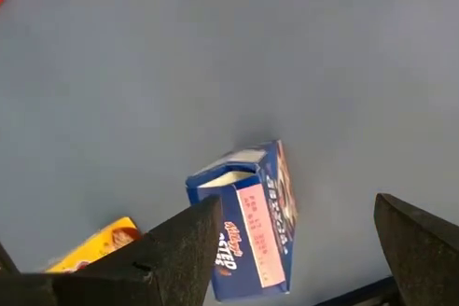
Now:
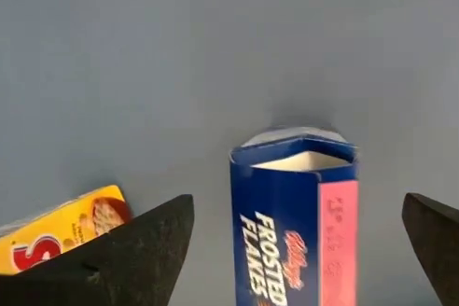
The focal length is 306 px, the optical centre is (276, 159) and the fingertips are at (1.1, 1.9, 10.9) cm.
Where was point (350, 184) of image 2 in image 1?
[256, 186]
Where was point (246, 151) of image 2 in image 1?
[194, 178]
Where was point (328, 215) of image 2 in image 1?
[247, 208]
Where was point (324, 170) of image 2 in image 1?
[238, 181]
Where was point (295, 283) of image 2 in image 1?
[237, 252]
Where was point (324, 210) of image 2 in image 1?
[243, 205]
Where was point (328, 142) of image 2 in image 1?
[240, 164]
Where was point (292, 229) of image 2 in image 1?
[227, 220]
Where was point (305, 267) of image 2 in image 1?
[240, 241]
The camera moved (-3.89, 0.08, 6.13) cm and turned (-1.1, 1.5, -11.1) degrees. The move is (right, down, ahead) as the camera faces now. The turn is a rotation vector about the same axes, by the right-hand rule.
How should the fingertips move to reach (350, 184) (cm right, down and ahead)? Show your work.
Same point in image 1: (256, 186)
Lens distortion: small
Without the rotation = (256, 186) rotated by (1.1, -1.5, 11.1) degrees = (244, 175)
Disparity in x = 244 - 350 = -106 px
Pixels from centre = 244 - 276 = -32 px
Depth = (focal length × move right - pixels from centre × move ahead) / disparity = (306 × (-3.89) - (-32) × 6.13) / (-106) = (-1190.34 - (-196.16)) / (-106) = -994.18 / (-106) = 9.4 cm
Right of the camera = (x - centre x) × depth / focal length = (350 - 276) × 9.4 / 306 = 2.3 cm
Down from the camera = (y - centre y) × depth / focal length = (184 - 159) × 9.4 / 306 = 0.8 cm
From the fingertips = (right, down, depth) - fingertips = (2.3, 0.8, 9.4) - (1.1, 1.9, 10.9) = (1.2, -1.1, -1.5) cm
If I closed now, would that point be between the fingertips? maybe
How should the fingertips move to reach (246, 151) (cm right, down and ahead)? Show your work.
Same point in image 1: (194, 178)
Lens distortion: small
Without the rotation = (194, 178) rotated by (1.1, -1.5, 11.1) degrees = (184, 155)
Disparity in x = 184 - 246 = -62 px
Pixels from centre = 184 - 276 = -92 px
Depth = (focal length × move right - pixels from centre × move ahead) / disparity = (306 × (-3.89) - (-92) × 6.13) / (-62) = (-1190.34 - (-563.96)) / (-62) = -626.38 / (-62) = 10.1 cm
Right of the camera = (x - centre x) × depth / focal length = (246 - 276) × 10.1 / 306 = -1.0 cm
Down from the camera = (y - centre y) × depth / focal length = (151 - 159) × 10.1 / 306 = -0.3 cm
From the fingertips = (right, down, depth) - fingertips = (-1.0, -0.3, 10.1) - (1.1, 1.9, 10.9) = (-2.1, -2.2, -0.8) cm
If I closed now, would that point be between the fingertips? no
